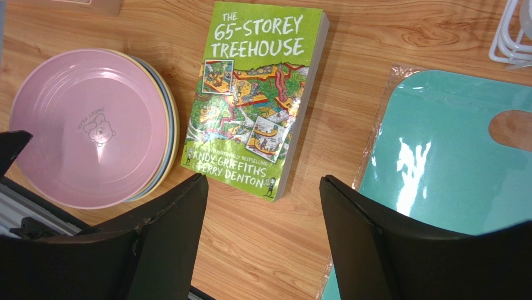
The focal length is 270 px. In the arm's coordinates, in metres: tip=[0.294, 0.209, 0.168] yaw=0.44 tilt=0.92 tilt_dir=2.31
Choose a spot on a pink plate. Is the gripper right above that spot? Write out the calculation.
Pink plate: pixel (89, 108)
Spot straight below the gripper: (315, 161)
Offset right in the picture ≈ -0.304 m
Offset up in the picture ≈ 0.071 m
Picture right, in the arm's axes = (cos(yaw), sin(yaw)) = (cos(0.44), sin(0.44)) = (0.905, 0.426)
Picture up, in the arm's axes = (-sin(yaw), cos(yaw)) = (-0.426, 0.905)
Move = offset right · picture right + offset up · picture up = -0.304 · (0.905, 0.426) + 0.071 · (-0.426, 0.905) = (-0.305, -0.065) m
New position = tip + move = (0.294, 0.209) + (-0.305, -0.065) = (-0.011, 0.144) m
Distance to move = √((-0.305)² + (-0.065)²) = 0.312 m
Lined up (within 0.02 m)? 0.312 ≥ 0.02, so no
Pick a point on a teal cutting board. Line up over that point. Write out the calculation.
Teal cutting board: pixel (449, 177)
Spot straight below the gripper: (315, 161)
Offset right in the picture ≈ 0.125 m
Offset up in the picture ≈ -0.012 m
Picture right, in the arm's axes = (cos(yaw), sin(yaw)) = (cos(0.44), sin(0.44)) = (0.905, 0.426)
Picture up, in the arm's axes = (-sin(yaw), cos(yaw)) = (-0.426, 0.905)
Move = offset right · picture right + offset up · picture up = 0.125 · (0.905, 0.426) + (-0.012) · (-0.426, 0.905) = (0.118, 0.042) m
New position = tip + move = (0.294, 0.209) + (0.118, 0.042) = (0.412, 0.251) m
Distance to move = √(0.118² + 0.042²) = 0.125 m
Lined up before the move (within 0.02 m)? 0.125 ≥ 0.02, so no
